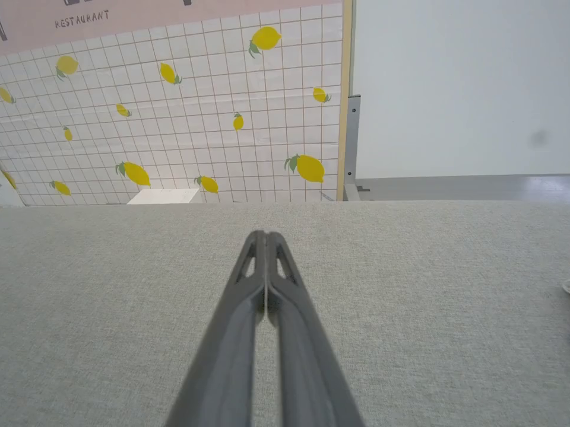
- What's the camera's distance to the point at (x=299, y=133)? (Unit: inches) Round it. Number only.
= 33
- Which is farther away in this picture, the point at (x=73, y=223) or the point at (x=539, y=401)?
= point at (x=73, y=223)
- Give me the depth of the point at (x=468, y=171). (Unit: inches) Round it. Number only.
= 41
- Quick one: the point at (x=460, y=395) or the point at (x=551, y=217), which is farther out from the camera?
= point at (x=551, y=217)
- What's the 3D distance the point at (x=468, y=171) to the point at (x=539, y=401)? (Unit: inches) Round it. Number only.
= 40
